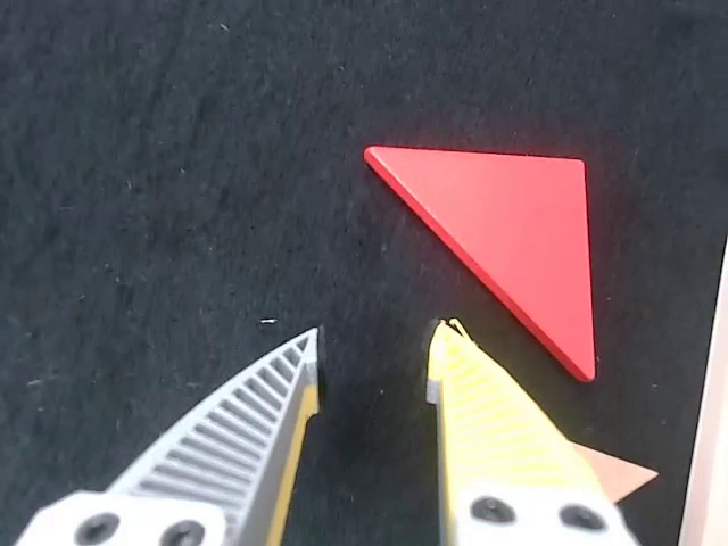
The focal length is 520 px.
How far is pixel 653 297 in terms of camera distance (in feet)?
0.543

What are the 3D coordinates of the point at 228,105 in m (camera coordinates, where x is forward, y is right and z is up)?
(0.158, -0.038, 0.049)

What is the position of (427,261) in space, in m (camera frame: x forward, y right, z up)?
(0.158, 0.023, 0.002)

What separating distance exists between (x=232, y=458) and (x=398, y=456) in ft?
0.240

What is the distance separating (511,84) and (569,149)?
28mm

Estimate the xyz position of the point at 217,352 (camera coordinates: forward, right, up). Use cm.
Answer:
(14.7, -3.8, -2.4)

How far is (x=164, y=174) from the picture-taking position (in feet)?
0.501

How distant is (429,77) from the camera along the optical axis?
168 millimetres

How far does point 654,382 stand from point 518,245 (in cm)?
6.1

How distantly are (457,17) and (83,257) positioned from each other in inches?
5.46

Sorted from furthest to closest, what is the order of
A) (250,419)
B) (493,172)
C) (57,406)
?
1. (493,172)
2. (57,406)
3. (250,419)

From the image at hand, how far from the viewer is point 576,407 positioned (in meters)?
0.157

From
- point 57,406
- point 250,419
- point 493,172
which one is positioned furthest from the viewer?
point 493,172

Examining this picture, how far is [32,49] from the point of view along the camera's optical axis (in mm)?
153

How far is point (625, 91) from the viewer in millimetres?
175

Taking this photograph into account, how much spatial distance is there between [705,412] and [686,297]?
0.118ft

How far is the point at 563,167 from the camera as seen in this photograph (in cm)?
16.3

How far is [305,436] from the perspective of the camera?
0.147m

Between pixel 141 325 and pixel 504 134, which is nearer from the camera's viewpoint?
pixel 141 325

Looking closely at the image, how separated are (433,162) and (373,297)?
46mm

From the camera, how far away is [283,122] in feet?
0.523

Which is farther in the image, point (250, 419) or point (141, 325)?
point (141, 325)
